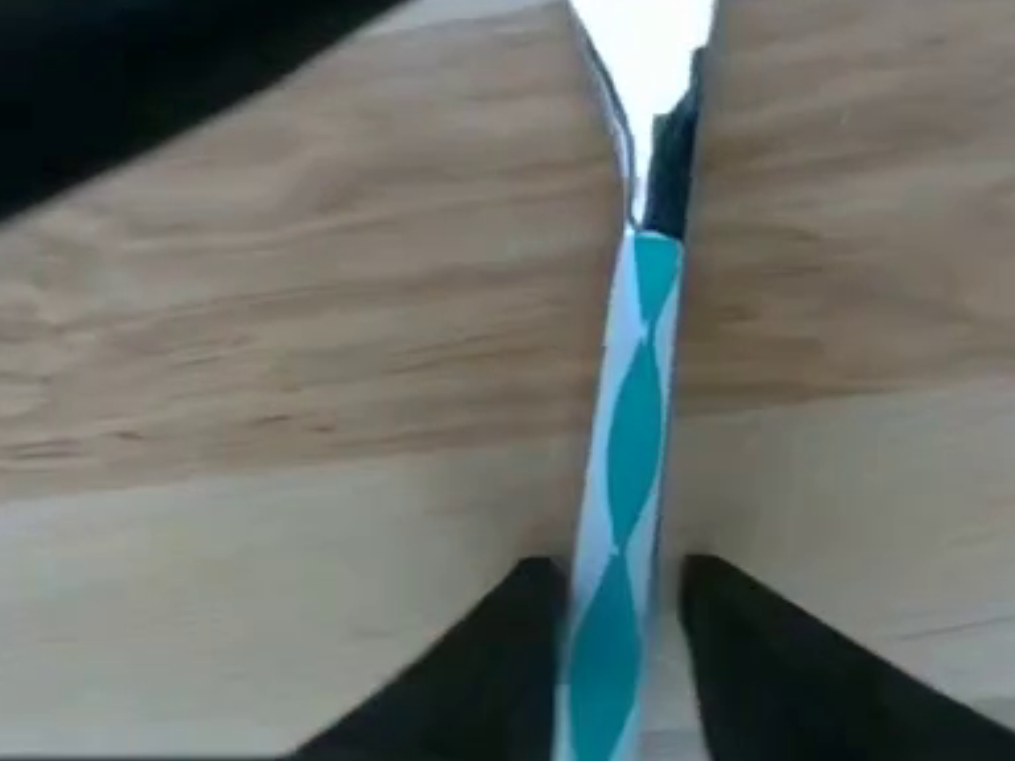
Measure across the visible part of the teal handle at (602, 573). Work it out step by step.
Physical size ≈ 1.1 cm
Endpoints: (574, 571), (656, 579)
Size in pixels = √((656 − 574)² + (579 − 571)²) = 82 px
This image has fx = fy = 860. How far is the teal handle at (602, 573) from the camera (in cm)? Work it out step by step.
Distance from the camera = focal length × physical size ÷ size in pixels = 860 × 1.1 ÷ 82 = 11.5 cm
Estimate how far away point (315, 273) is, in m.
0.107
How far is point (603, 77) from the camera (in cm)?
9.5
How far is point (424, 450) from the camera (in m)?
0.116
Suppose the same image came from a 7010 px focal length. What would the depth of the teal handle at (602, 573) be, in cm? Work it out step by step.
Distance from the camera = focal length × physical size ÷ size in pixels = 7010 × 1.1 ÷ 82 = 94.0 cm
